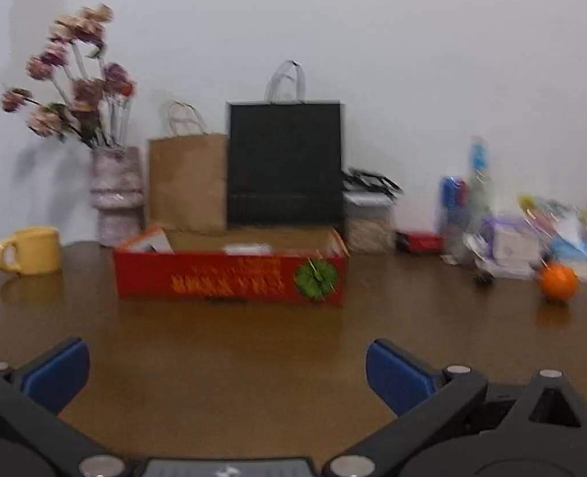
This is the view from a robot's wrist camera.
(1) Please verify whether the lens is less than 100 cm from the red box located at 229,280.
Options: Yes | No
Solution: Yes
(2) Quick one: depth of the brown paper bag located at 187,183?
Options: 385 cm | 97 cm | 194 cm | 765 cm
Solution: 97 cm
(3) Quick one: the yellow mug located at 28,250 nearer the lens than the blue can located at 454,197?
Options: Yes | No
Solution: Yes
(4) What's the distance to the brown wooden table located at 229,355 from the camera position?
Options: 24 cm | 13 cm | 42 cm
Solution: 42 cm
(5) Is the black paper bag located at 284,163 nearer to the point the photo was taken from than the orange located at 559,282?
Options: Yes | No
Solution: No
(6) How distant is the black paper bag located at 284,163 from the yellow mug located at 28,250?
Options: 55 cm | 29 cm
Solution: 55 cm
